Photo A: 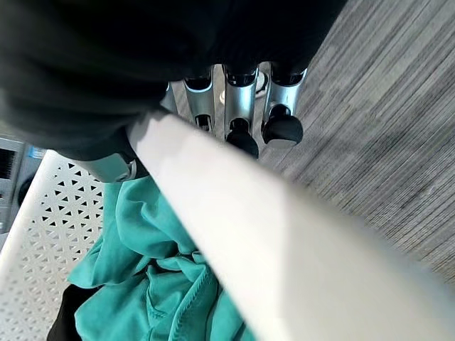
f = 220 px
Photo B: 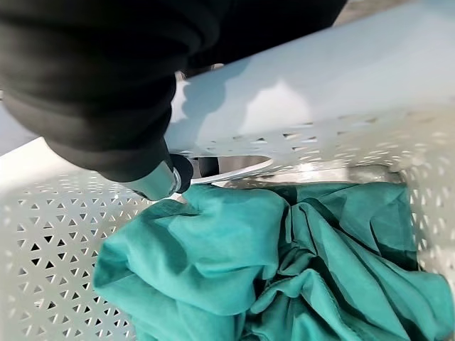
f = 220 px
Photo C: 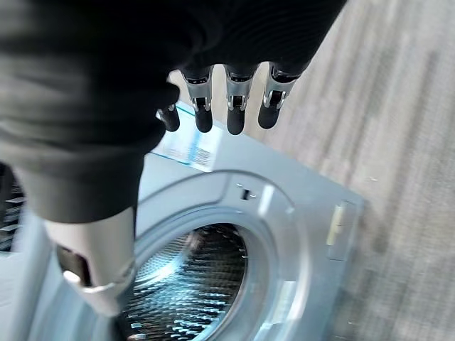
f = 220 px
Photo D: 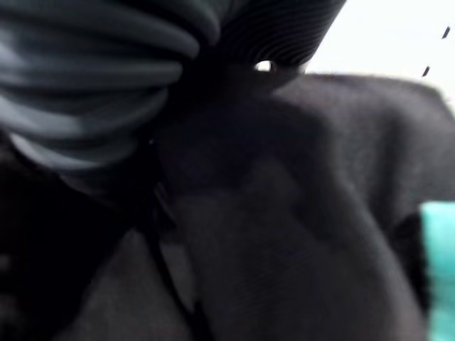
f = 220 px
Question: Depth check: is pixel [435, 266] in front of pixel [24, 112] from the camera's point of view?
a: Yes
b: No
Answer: a

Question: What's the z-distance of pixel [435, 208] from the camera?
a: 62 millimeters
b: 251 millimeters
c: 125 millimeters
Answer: a

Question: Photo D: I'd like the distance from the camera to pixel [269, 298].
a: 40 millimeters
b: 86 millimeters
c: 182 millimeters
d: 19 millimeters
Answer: b

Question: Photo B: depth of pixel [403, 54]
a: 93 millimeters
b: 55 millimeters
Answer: b

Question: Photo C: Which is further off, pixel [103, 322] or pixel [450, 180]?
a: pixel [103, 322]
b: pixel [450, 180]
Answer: b

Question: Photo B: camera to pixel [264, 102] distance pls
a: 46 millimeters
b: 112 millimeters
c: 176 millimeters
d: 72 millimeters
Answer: d

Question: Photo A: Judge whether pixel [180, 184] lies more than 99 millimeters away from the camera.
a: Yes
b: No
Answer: b

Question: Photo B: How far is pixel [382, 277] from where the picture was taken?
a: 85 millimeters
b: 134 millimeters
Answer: b

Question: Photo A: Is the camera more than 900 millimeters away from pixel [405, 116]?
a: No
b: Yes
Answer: a

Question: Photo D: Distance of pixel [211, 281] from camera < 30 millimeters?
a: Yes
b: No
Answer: b

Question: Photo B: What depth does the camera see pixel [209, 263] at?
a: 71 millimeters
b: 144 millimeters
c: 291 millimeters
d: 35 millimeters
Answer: b

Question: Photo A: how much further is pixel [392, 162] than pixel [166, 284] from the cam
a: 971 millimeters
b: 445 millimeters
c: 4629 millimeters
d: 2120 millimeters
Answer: b

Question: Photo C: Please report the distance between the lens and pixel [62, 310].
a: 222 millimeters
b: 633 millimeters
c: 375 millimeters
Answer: a

